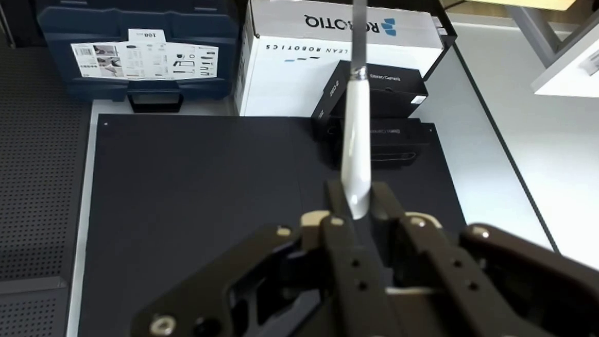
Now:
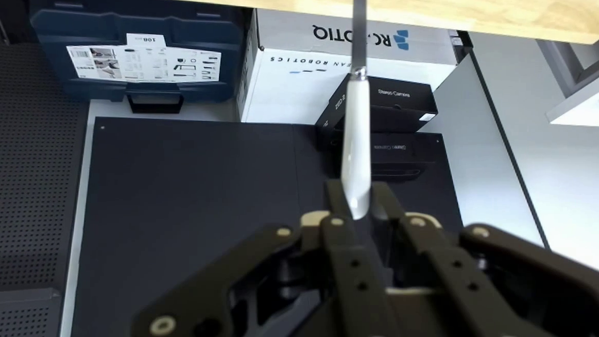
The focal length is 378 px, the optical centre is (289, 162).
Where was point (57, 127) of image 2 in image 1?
[61, 127]
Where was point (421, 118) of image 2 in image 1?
[412, 101]
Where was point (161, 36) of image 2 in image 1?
[161, 31]
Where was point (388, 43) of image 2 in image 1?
[376, 30]
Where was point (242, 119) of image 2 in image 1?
[241, 113]
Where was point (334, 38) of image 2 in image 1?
[325, 26]
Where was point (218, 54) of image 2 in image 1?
[215, 49]
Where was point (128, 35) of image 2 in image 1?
[130, 30]
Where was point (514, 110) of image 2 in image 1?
[502, 101]
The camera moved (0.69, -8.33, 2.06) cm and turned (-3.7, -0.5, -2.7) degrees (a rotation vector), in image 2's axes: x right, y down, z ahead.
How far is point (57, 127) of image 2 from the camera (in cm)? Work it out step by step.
Match in image 1: (61, 127)
Lens distortion: small
Corrected for the turn = (61, 127) rotated by (3.7, 0.5, 2.7) degrees = (66, 92)
Parallax in y = 92 - 127 = -35 px
Pixels from centre = 92 - 162 = -70 px
Depth = (focal length · move down - pixels from centre · move ahead) / parallax = (378 · (-8.33) - (-70) · 2.06) / (-35) = (-3148.74 - (-144.2)) / (-35) = -3004.54 / (-35) = 85.8 cm
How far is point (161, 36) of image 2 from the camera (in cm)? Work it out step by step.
Match in image 1: (161, 31)
Lens distortion: small
Corrected for the turn = (161, 31) rotated by (3.7, 0.5, 2.7) degrees = (168, -3)
Parallax in y = -3 - 36 = -39 px
Pixels from centre = -3 - 162 = -165 px
Depth = (focal length · move down - pixels from centre · move ahead) / parallax = (378 · (-8.33) - (-165) · 2.06) / (-39) = (-3148.74 - (-339.9)) / (-39) = -2808.84 / (-39) = 72.0 cm
